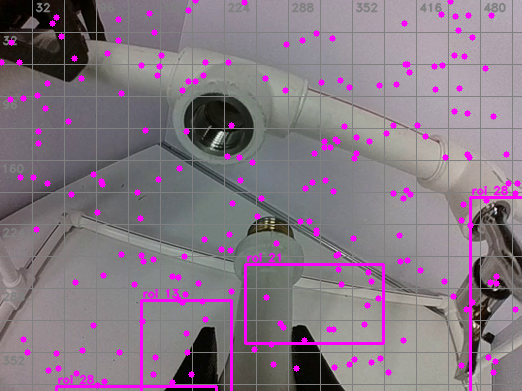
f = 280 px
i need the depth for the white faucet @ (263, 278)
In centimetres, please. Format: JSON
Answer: {"answer_cm": 9.3}
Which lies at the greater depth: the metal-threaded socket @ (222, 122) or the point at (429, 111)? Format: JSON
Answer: {"answer": "point at (429, 111)"}
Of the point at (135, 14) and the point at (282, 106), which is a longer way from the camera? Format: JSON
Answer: {"answer": "point at (135, 14)"}
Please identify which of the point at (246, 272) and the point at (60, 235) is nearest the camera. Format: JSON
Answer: {"answer": "point at (246, 272)"}
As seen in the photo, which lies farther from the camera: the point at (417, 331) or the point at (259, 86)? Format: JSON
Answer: {"answer": "point at (417, 331)"}
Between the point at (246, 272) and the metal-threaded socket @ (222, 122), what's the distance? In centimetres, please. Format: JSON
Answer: {"answer_cm": 6.0}
